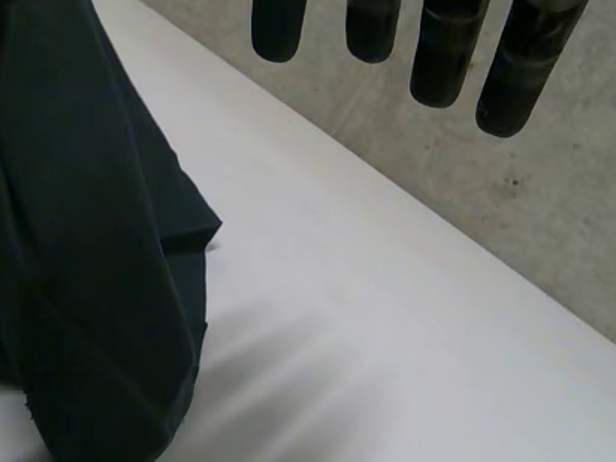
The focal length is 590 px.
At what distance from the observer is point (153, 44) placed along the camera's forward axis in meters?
0.701

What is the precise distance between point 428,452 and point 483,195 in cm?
43.0

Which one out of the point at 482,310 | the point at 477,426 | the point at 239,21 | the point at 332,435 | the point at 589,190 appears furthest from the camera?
the point at 239,21

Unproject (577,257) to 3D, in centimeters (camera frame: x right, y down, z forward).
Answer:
(28.2, 2.9, 64.1)

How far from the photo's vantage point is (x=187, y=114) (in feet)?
1.827

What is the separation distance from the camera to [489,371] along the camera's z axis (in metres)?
0.419

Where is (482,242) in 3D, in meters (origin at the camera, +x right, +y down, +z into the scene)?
(0.194, 0.014, 0.681)

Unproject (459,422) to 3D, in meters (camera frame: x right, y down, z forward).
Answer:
(0.086, 0.109, 0.337)

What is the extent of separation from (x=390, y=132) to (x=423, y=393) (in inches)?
16.74

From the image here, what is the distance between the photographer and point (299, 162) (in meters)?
0.598

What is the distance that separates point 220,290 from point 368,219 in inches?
10.16

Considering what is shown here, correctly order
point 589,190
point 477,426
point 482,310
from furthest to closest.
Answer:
point 589,190 → point 482,310 → point 477,426

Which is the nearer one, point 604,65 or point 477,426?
point 477,426

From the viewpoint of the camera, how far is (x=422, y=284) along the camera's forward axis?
1.614ft

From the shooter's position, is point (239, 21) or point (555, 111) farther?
point (239, 21)

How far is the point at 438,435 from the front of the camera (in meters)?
0.315

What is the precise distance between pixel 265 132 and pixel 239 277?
30.6cm

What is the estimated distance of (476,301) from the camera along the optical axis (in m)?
0.525

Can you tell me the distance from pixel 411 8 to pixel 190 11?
1.020 feet

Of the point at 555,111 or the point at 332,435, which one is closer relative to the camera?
the point at 332,435

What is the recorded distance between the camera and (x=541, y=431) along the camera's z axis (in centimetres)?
38.1

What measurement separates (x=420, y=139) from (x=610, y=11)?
0.707 feet

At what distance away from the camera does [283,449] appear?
0.246m
